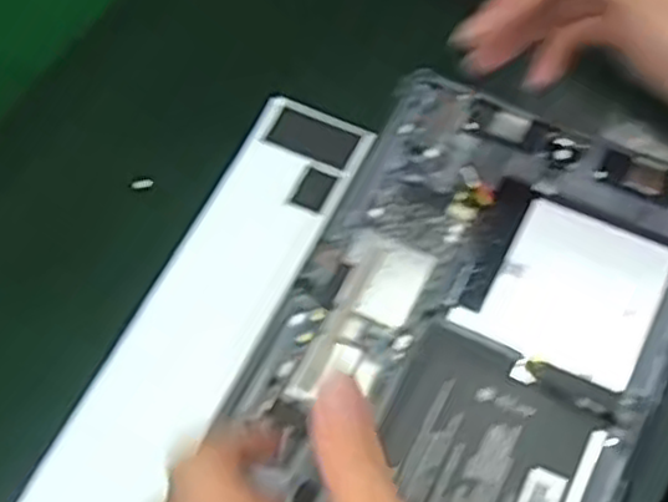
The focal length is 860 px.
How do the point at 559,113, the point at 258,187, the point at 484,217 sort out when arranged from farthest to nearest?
the point at 559,113 → the point at 258,187 → the point at 484,217

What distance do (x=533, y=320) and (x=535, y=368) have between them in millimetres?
22

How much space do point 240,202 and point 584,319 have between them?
19.0 centimetres

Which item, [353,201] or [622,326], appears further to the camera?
[353,201]

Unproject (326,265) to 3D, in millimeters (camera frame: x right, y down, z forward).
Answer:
(-2, 7, 406)

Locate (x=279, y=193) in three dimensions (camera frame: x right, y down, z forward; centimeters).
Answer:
(-2.6, -2.9, 46.0)

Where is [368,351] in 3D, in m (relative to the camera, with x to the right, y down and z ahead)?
(0.016, 0.045, 0.388)

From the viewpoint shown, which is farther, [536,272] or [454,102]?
[454,102]

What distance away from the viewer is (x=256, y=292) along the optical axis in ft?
1.45

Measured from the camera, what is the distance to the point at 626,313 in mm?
370

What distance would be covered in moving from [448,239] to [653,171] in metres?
0.10

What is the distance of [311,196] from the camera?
45.6cm

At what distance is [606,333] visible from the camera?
368 millimetres

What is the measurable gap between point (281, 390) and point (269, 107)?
0.17 metres

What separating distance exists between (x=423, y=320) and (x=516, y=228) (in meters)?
0.06

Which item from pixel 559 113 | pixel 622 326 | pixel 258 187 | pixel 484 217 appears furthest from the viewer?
pixel 559 113

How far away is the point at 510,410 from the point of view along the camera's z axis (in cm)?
36.2

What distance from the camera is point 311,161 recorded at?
1.516 feet

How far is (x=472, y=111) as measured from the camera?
43.0cm

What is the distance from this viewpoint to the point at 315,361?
38.9 cm

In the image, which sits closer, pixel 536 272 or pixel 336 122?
pixel 536 272

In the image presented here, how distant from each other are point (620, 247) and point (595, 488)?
0.369 ft

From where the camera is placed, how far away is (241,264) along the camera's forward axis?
0.45 m
